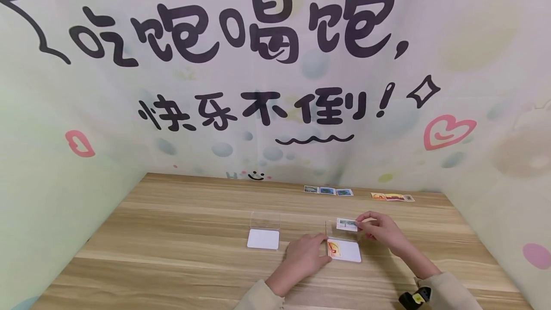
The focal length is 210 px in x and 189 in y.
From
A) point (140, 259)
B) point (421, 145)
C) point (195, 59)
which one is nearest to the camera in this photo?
point (195, 59)

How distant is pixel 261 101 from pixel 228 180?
34.4 centimetres

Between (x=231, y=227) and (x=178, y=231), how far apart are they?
13.5 centimetres

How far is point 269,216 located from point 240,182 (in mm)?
174

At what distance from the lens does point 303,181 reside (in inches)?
26.77

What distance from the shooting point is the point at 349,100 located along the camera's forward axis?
0.444 meters

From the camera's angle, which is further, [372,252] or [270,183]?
[270,183]

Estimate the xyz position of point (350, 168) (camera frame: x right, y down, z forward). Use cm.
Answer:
(22.1, 4.4, 61.7)

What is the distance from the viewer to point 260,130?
545mm

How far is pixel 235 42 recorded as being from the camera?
15.72 inches

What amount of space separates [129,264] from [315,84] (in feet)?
1.975

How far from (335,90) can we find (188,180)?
0.548 m

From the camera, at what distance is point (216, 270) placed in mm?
454

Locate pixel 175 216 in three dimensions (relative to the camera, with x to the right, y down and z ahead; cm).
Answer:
(-27.7, 18.7, 56.7)

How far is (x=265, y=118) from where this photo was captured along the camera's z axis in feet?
1.682

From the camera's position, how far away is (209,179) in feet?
2.288

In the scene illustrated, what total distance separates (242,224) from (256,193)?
0.409ft

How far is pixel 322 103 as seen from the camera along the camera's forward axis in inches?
18.05

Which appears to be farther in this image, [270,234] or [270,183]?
[270,183]

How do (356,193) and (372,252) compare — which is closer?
(372,252)

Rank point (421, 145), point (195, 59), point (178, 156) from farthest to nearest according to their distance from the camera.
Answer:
point (178, 156) → point (421, 145) → point (195, 59)

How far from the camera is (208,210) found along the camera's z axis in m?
0.589

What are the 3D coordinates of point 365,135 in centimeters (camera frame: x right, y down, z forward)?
(22.2, -5.4, 51.3)
